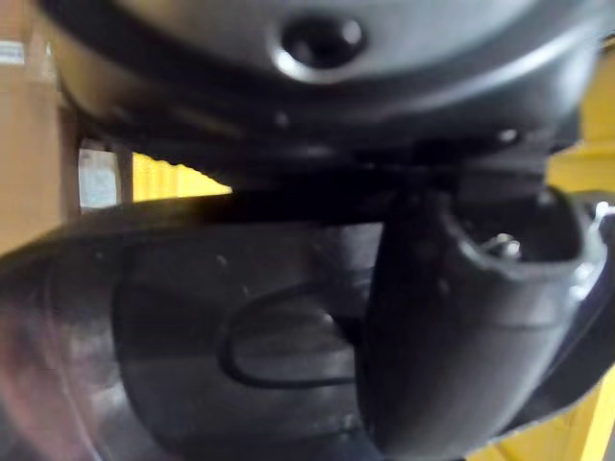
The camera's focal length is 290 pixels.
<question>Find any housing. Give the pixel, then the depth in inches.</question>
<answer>(193, 326), 3.7 inches</answer>
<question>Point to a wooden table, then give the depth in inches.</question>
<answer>not in view</answer>
